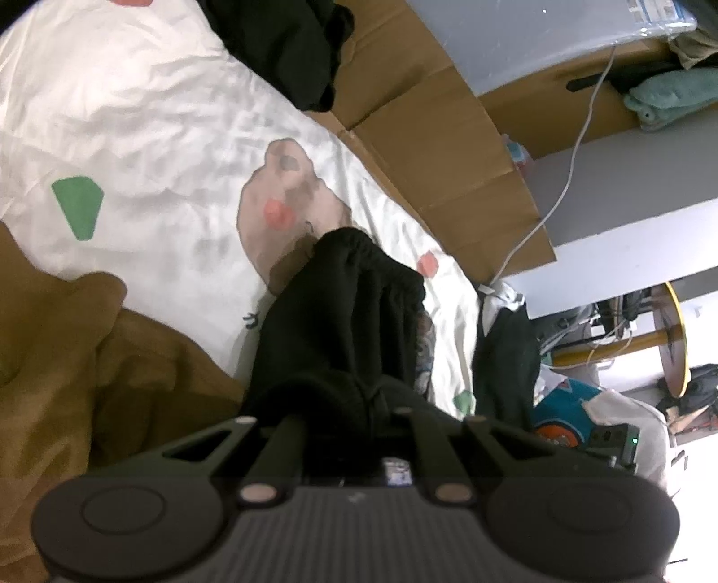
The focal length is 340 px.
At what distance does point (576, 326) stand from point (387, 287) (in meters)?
0.743

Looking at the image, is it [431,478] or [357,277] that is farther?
[357,277]

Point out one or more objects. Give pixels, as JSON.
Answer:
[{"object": "brown blanket", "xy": [67, 358]}]

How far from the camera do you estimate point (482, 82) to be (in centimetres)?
44.2

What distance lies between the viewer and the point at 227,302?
263mm

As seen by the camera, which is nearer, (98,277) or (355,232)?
(98,277)

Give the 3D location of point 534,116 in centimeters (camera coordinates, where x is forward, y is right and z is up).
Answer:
(66.2, 45.5, 50.6)

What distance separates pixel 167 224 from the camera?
230mm

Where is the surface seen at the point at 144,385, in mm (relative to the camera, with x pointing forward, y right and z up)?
(187, -140, -47)

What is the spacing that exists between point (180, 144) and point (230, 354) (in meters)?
0.197

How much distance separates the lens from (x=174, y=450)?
0.073 meters

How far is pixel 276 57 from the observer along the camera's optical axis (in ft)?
1.054

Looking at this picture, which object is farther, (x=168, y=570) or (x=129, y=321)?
(x=129, y=321)

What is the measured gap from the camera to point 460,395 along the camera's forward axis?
545 millimetres

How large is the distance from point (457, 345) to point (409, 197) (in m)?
0.288

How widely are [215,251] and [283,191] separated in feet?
0.374

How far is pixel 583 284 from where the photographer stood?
0.661 metres

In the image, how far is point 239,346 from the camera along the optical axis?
0.873ft
